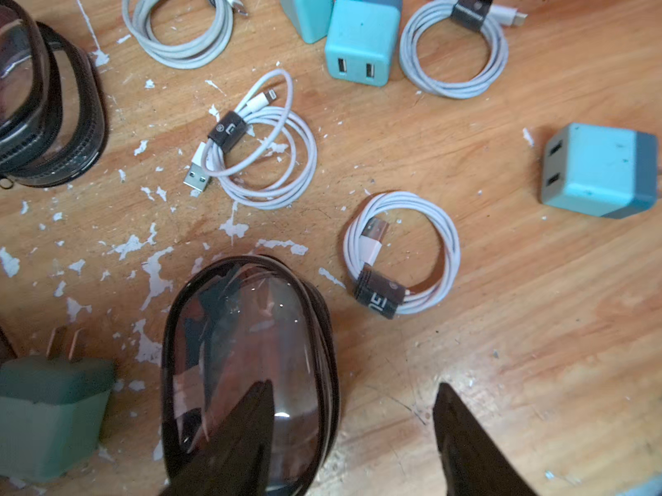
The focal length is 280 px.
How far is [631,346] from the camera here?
138 mm

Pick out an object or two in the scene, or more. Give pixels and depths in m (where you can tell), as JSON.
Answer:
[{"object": "teal adapter", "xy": [600, 170], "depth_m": 0.129}, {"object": "coiled cable", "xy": [402, 253]}]

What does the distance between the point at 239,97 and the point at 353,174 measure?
92 mm

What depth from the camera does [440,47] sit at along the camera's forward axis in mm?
177

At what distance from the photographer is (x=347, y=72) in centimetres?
17.2

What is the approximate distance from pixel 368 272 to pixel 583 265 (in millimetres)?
124

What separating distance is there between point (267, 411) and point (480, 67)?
0.707ft

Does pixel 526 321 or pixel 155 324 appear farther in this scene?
pixel 155 324

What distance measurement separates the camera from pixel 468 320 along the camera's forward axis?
14.9 centimetres

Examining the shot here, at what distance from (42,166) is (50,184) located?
1.6cm

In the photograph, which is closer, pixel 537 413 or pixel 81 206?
pixel 537 413

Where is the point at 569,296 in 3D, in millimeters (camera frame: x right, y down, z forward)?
(134, 25, 145)

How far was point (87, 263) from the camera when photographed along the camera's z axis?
179 millimetres

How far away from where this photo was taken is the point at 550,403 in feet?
0.45

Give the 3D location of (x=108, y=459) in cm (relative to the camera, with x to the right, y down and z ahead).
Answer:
(-11.6, 10.4, 16.0)

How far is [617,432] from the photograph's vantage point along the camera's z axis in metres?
0.13

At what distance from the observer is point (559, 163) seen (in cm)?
14.1
